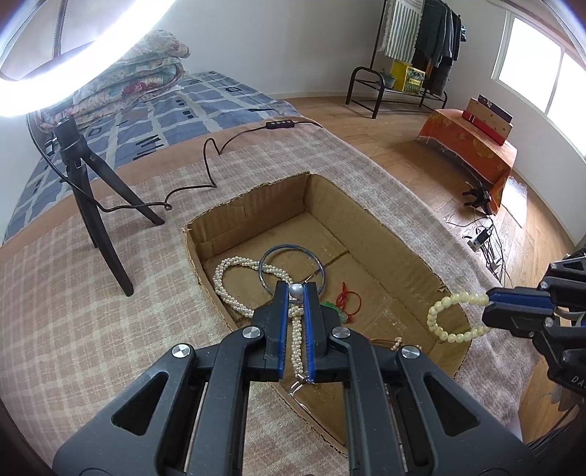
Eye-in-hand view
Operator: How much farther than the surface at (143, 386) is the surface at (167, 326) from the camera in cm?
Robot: 14.4cm
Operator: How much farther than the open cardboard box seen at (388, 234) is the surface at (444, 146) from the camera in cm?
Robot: 101.2cm
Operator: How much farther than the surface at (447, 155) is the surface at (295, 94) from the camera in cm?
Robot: 36.6cm
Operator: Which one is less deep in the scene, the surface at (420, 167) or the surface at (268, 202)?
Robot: the surface at (268, 202)
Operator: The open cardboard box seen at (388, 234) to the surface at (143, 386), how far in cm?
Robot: 23.0cm
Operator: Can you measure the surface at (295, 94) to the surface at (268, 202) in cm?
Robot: 176.6cm
